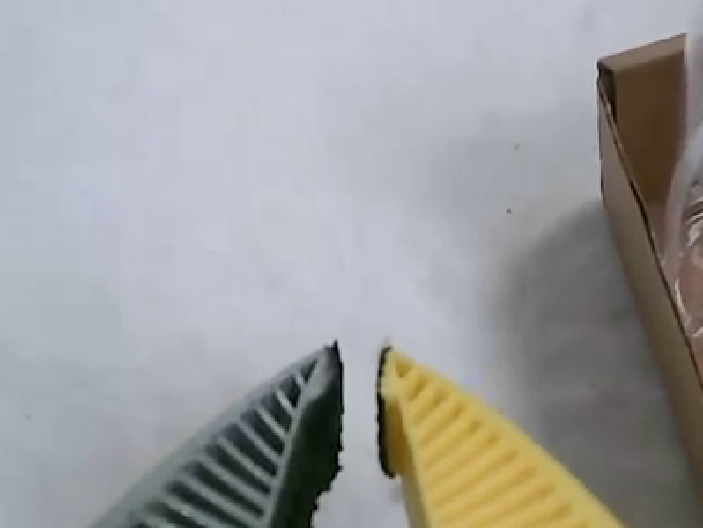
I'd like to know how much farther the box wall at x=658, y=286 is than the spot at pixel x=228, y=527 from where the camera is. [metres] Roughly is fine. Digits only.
0.05
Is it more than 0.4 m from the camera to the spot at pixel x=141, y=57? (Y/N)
N.
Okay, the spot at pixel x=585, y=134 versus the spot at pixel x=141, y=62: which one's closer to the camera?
spot at pixel x=585, y=134
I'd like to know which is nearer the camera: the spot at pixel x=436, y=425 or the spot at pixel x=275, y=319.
spot at pixel x=436, y=425
